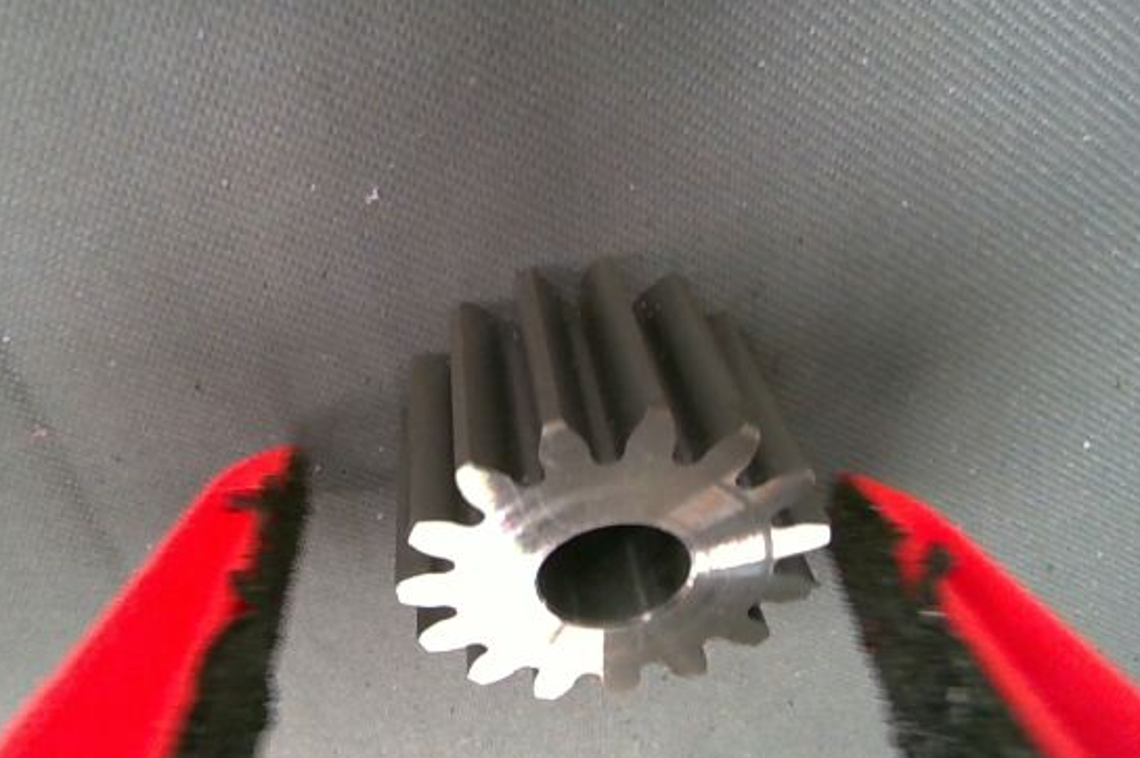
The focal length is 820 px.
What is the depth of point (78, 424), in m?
0.094
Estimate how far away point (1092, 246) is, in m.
0.091
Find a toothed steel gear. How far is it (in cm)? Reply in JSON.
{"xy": [608, 484], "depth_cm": 7.3}
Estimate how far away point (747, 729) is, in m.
0.145
